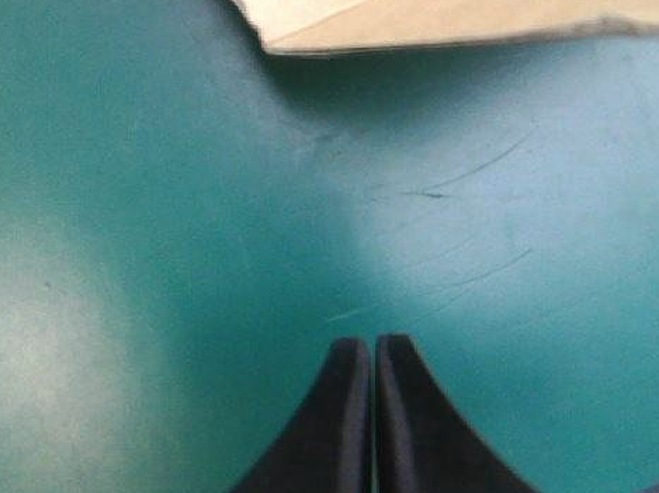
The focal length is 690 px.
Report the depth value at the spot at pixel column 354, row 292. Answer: 166 millimeters.
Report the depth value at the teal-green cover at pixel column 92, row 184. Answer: 162 millimeters.
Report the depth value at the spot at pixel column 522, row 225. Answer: 166 millimeters.
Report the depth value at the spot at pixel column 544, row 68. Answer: 162 millimeters.
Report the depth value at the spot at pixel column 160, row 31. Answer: 159 millimeters.
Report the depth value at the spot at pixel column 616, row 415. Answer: 170 millimeters.
